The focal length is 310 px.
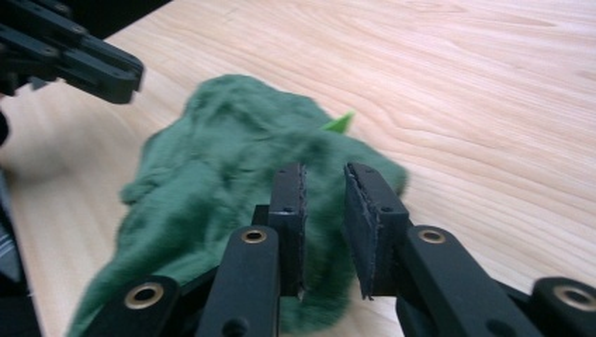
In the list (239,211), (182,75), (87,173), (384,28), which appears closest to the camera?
(239,211)

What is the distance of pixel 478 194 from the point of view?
17.2 centimetres

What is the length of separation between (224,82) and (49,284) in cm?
17.7

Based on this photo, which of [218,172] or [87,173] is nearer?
[218,172]

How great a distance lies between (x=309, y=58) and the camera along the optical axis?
11.65 inches

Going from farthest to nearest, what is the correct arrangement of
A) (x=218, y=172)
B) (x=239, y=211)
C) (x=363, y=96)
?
1. (x=363, y=96)
2. (x=218, y=172)
3. (x=239, y=211)

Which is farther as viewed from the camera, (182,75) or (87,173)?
(182,75)

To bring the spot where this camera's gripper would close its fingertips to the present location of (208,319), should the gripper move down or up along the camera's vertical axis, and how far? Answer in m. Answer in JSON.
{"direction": "down", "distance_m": 0.017}

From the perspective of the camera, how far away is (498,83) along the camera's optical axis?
220mm

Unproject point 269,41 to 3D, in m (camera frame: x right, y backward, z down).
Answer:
(-0.031, -0.335, -0.139)

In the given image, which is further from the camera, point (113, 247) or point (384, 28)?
point (384, 28)

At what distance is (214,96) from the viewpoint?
185 millimetres

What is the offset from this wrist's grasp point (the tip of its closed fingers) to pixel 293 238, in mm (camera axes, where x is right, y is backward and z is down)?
(-10, 39, 10)

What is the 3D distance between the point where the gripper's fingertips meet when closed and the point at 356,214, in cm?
2.9

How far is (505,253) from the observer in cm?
15.0

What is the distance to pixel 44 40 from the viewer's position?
200mm

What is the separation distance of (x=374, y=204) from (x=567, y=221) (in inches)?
5.55

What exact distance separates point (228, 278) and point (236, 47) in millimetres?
334

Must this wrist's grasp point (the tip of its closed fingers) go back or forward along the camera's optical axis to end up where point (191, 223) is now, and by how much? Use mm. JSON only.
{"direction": "forward", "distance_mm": 22}

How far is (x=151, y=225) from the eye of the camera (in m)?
0.14

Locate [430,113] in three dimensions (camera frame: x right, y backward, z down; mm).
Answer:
(95, -217, -39)

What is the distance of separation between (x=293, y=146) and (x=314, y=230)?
0.05 meters

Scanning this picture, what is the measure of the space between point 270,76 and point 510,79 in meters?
0.20

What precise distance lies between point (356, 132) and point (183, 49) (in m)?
0.27

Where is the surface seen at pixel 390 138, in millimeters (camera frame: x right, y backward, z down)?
(64, -211, -21)

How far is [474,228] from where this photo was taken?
16.1 centimetres

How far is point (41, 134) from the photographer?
329mm
